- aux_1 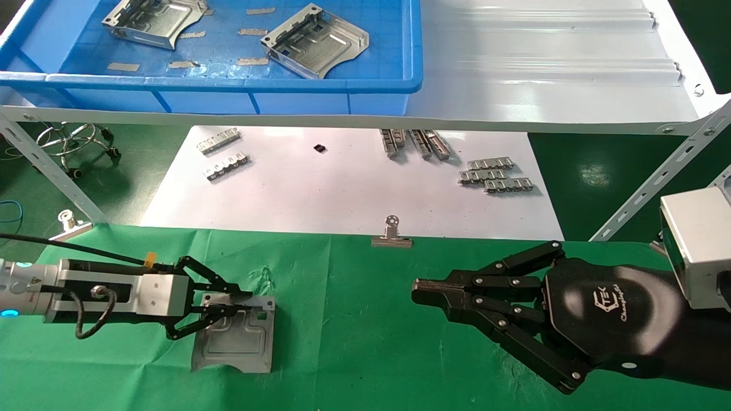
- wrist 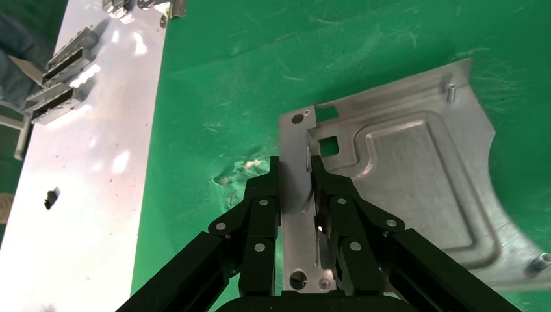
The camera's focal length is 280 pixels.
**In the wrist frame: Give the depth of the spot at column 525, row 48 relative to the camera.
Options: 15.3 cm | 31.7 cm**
15.3 cm

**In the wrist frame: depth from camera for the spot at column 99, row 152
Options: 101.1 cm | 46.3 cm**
46.3 cm

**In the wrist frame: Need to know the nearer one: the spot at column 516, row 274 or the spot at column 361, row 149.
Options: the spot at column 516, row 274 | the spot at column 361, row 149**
the spot at column 516, row 274

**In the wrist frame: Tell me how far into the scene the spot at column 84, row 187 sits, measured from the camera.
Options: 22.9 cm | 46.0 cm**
46.0 cm

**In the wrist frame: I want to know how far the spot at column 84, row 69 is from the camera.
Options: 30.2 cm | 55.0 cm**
55.0 cm

